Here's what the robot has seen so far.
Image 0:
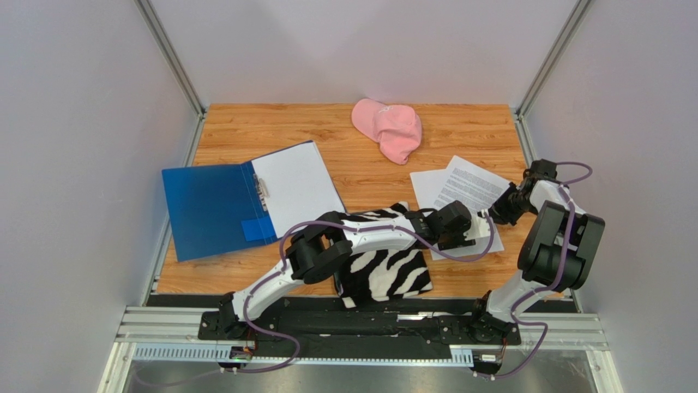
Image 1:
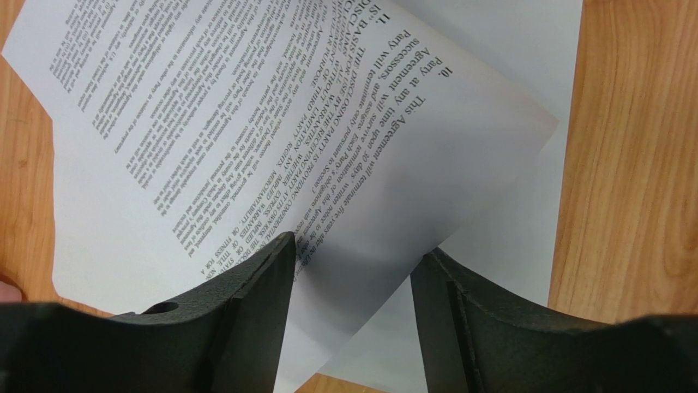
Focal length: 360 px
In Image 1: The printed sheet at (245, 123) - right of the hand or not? No.
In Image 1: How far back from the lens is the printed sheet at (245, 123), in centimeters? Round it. Approx. 18 centimeters.
